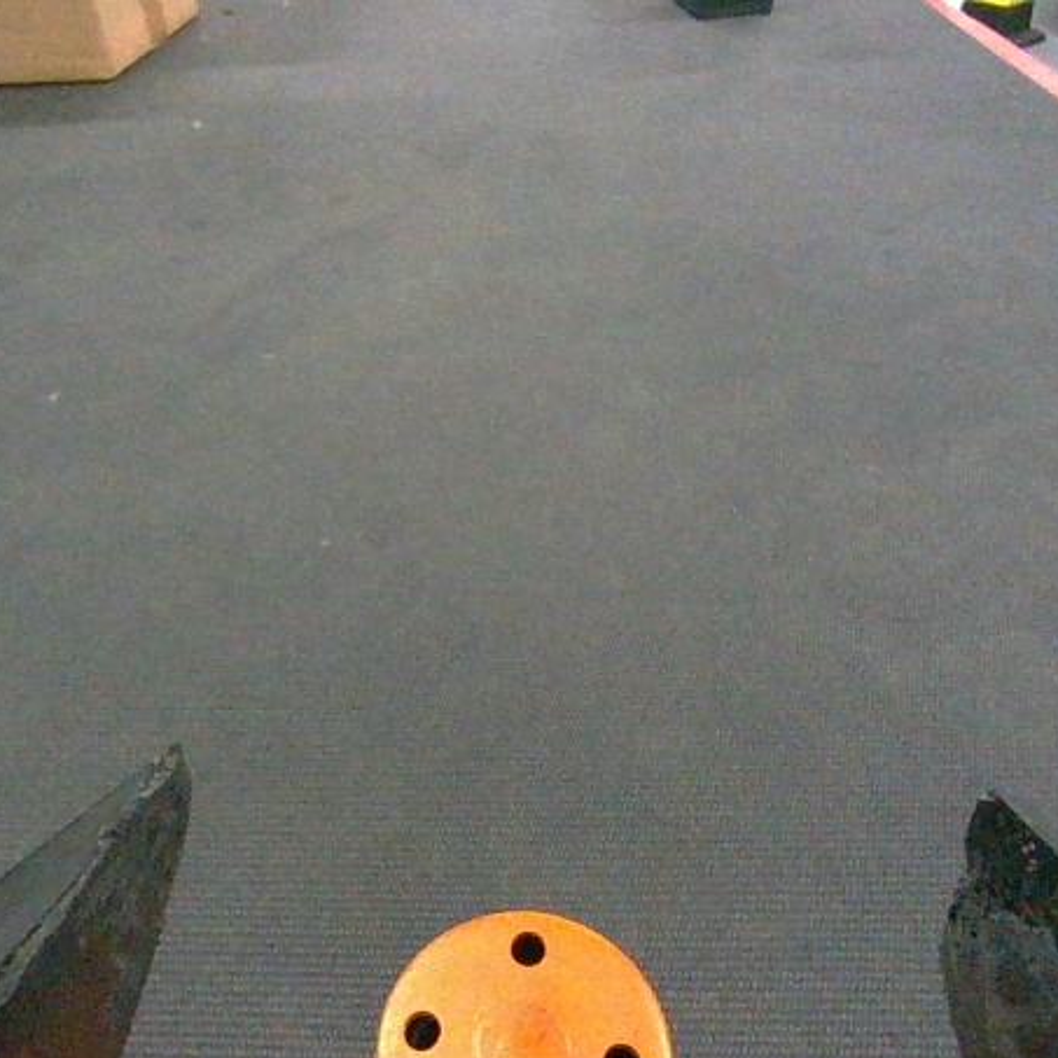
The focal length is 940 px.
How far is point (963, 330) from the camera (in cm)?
44.9
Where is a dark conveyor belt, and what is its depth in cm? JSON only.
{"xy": [592, 437], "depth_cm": 39.5}
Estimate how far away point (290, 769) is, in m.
0.276
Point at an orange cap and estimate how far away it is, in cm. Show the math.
Location: (519, 1017)
Edges: (384, 1015), (662, 1015)
Size in pixels = 662 - 384 = 278 px
Actual size: about 4.3 cm
Distance = focal length * actual size / size in pixels = 940 * 4.3 / 278 = 14.5 cm
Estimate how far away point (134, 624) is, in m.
0.325
